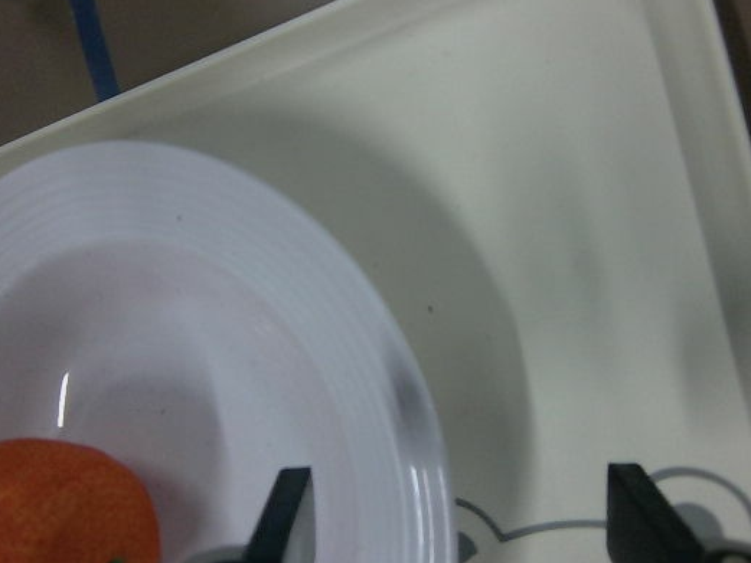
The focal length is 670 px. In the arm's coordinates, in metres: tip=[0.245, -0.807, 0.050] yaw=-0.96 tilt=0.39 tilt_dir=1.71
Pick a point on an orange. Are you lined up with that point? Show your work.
Orange: pixel (41, 513)
Spot straight below the gripper: (496, 455)
Offset right in the picture ≈ -0.120 m
Offset up in the picture ≈ -0.013 m
Picture right, in the arm's axes = (cos(yaw), sin(yaw)) = (cos(-0.96), sin(-0.96)) = (0.574, -0.819)
Picture up, in the arm's axes = (-sin(yaw), cos(yaw)) = (0.819, 0.574)
Move = offset right × picture right + offset up × picture up = -0.120 × (0.574, -0.819) + (-0.013) × (0.819, 0.574) = (-0.080, 0.091) m
Goal = tip + move = (0.245, -0.807) + (-0.080, 0.091) = (0.165, -0.716) m
Length of the move = √((-0.080)² + 0.091²) = 0.121 m
Lined up (within 0.02 m)? 0.121 ≥ 0.02, so no
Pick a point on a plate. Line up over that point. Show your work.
Plate: pixel (150, 310)
Spot straight below the gripper: (496, 455)
Offset right in the picture ≈ -0.119 m
Offset up in the picture ≈ 0.044 m
Picture right, in the arm's axes = (cos(yaw), sin(yaw)) = (cos(-0.96), sin(-0.96)) = (0.574, -0.819)
Picture up, in the arm's axes = (-sin(yaw), cos(yaw)) = (0.819, 0.574)
Move = offset right × picture right + offset up × picture up = -0.119 × (0.574, -0.819) + 0.044 × (0.819, 0.574) = (-0.032, 0.123) m
Goal = tip + move = (0.245, -0.807) + (-0.032, 0.123) = (0.213, -0.684) m
Length of the move = √((-0.032)² + 0.123²) = 0.127 m
Lined up before the move (within 0.02 m)? 0.127 ≥ 0.02, so no
